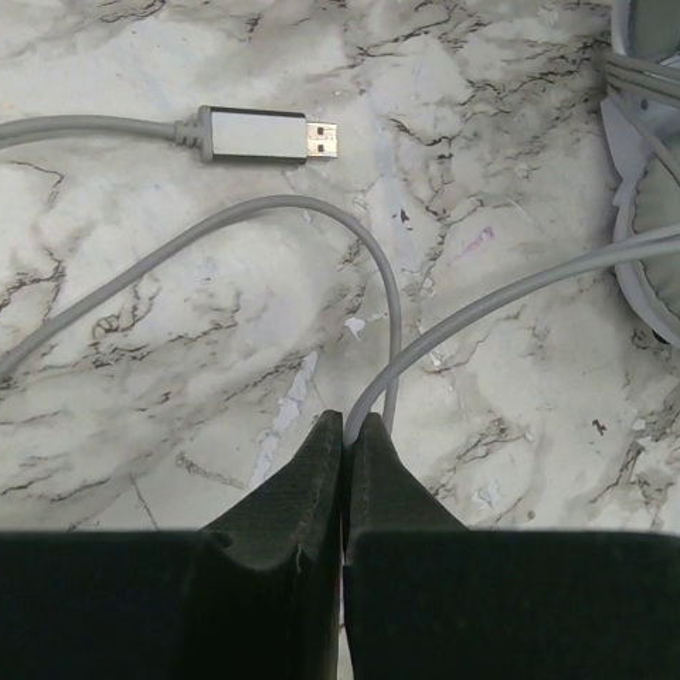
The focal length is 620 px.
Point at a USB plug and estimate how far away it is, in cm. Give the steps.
Position in the image: (245, 133)
Opposite edges: (200, 133), (336, 136)
Size in pixels = sqrt((336 - 200)^2 + (136 - 133)^2) = 136 px
True size: about 4.8 cm
Distance from the camera = focal length * true size / size in pixels = 620 * 4.8 / 136 = 21.9 cm
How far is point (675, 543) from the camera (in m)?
0.034
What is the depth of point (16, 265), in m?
0.184
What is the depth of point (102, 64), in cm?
19.2
